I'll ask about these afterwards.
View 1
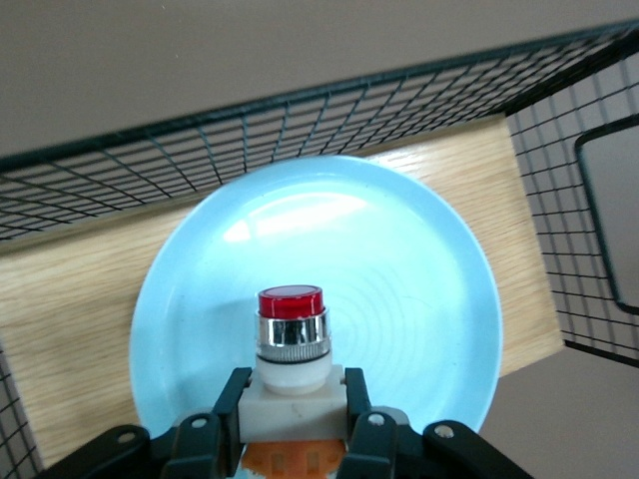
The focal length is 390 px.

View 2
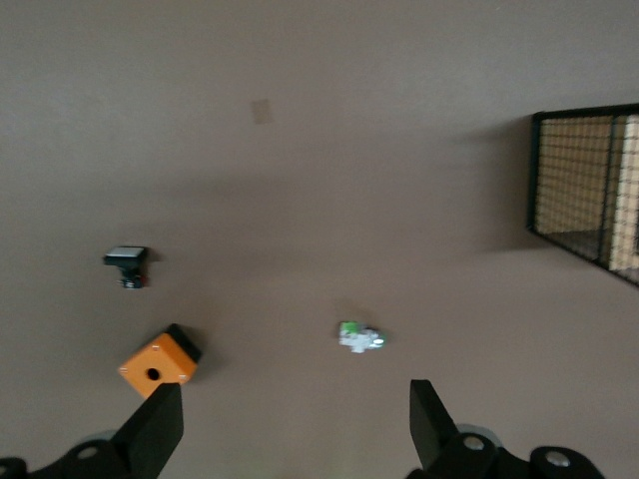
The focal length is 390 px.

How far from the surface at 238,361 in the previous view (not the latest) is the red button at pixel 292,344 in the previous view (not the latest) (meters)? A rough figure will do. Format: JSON {"value_m": 0.10}
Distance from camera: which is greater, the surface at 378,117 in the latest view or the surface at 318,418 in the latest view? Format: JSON {"value": "surface at 318,418 in the latest view"}
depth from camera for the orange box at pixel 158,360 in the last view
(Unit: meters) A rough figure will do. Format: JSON {"value_m": 0.54}
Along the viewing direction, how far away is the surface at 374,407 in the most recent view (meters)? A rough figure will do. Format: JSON {"value_m": 0.63}
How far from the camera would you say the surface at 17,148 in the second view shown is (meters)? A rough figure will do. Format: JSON {"value_m": 0.53}
